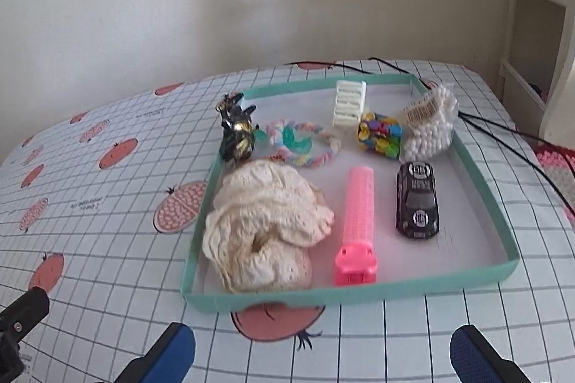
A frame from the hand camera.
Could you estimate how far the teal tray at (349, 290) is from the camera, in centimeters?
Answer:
Around 18.3 cm.
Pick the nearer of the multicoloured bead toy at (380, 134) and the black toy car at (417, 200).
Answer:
Going with the black toy car.
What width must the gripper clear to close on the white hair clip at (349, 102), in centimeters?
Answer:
I'd estimate 3.1 cm.
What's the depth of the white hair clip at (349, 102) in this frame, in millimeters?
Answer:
284 mm.
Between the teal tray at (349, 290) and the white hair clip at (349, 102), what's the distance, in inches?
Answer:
My estimate is 7.6 in.
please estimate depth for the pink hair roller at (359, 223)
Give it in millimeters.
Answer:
Its depth is about 209 mm.
